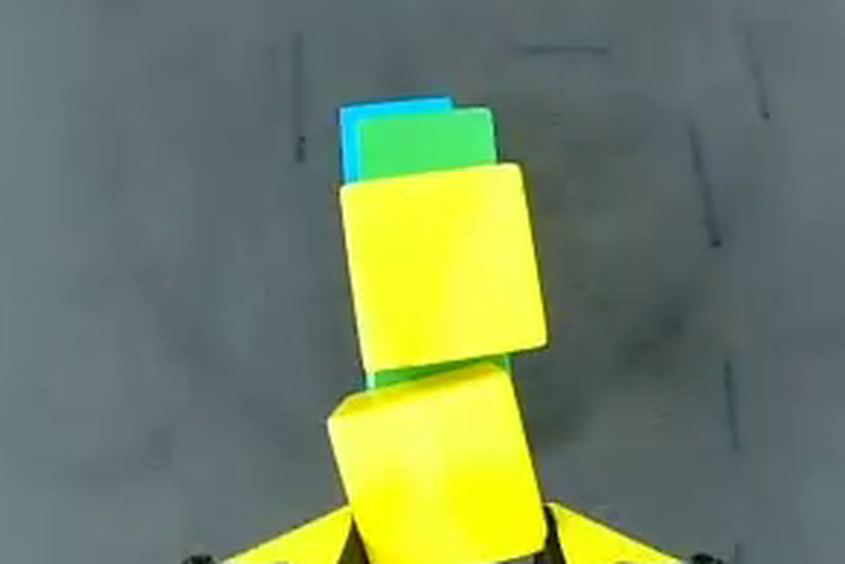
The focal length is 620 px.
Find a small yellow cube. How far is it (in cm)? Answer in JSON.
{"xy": [439, 245], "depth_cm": 9.7}
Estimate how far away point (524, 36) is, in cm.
19.4
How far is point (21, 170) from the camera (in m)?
0.174
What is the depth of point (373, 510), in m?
0.094
